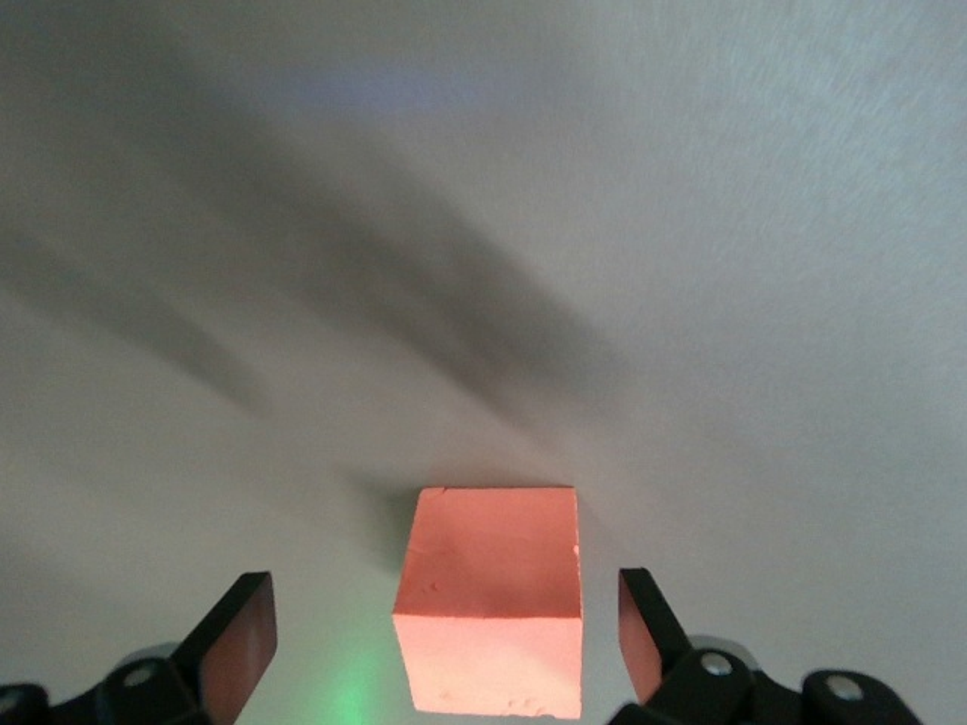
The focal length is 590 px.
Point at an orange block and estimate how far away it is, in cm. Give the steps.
Pixel: (488, 623)
Endpoints: (396, 603), (580, 603)
Size in pixels = 580 − 396 = 184 px
Actual size ≈ 5.9 cm
Distance = focal length × actual size / size in pixels = 590 × 5.9 / 184 = 18.9 cm
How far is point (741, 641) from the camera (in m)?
0.262
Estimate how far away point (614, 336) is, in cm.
18.8
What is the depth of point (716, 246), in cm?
17.0
